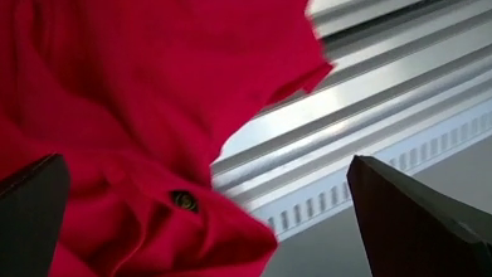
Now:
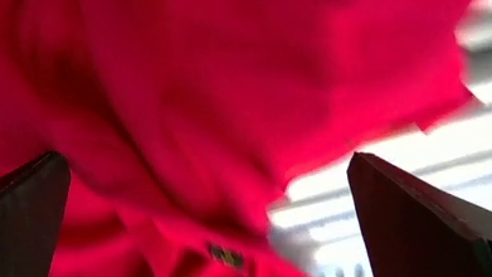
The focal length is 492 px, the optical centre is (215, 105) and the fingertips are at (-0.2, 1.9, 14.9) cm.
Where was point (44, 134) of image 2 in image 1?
[60, 110]
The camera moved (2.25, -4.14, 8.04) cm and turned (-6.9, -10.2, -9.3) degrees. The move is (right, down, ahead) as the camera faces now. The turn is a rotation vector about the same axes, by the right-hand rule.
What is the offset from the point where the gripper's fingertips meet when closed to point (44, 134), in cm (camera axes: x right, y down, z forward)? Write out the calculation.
Match in image 1: (60, 110)
Lens distortion: small
Without the rotation = (60, 110) rotated by (6.9, 10.2, 9.3) degrees = (157, 34)
Shift in x = 157 - 44 = 113 px
Pixels from centre = 157 - 215 = -58 px
Depth = (focal length * move right - pixels from centre * move ahead) / shift = (492 * 2.25 - (-58) * 8.04) / 113 = (1107 - (-466.32)) / 113 = 1573.32 / 113 = 13.9 cm
Right of the camera = (x - centre x) * depth / focal length = (44 - 215) * 13.9 / 492 = -4.8 cm
Down from the camera = (y - centre y) * depth / focal length = (134 - 105) * 13.9 / 492 = 0.8 cm
Offset = (right, down, depth) - fingertips = (-4.8, 0.8, 13.9) - (-0.2, 1.9, 14.9) = (-4.6, -1.1, -1.0) cm
Between the fingers? maybe
